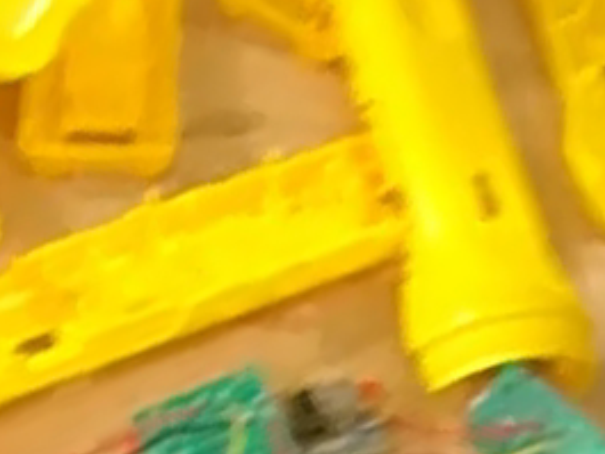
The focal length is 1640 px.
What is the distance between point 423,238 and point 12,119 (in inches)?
4.69

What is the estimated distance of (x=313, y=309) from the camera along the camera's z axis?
1.462 ft

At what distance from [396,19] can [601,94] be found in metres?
0.066

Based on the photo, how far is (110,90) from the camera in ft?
1.532

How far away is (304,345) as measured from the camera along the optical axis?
439 millimetres

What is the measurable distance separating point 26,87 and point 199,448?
118mm

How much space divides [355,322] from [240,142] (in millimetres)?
67

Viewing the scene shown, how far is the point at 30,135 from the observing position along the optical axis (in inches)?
17.84

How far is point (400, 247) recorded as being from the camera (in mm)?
431

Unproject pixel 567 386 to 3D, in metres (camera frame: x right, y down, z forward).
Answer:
(0.068, 0.041, 0.429)

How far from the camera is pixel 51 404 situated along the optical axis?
0.415 meters

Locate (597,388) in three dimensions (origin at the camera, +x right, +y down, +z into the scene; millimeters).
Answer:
(77, 42, 435)

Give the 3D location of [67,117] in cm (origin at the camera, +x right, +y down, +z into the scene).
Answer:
(-6.6, -3.1, 46.0)

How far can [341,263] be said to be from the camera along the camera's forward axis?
428 mm

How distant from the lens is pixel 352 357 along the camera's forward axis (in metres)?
0.437

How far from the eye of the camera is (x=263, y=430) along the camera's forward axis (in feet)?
1.309
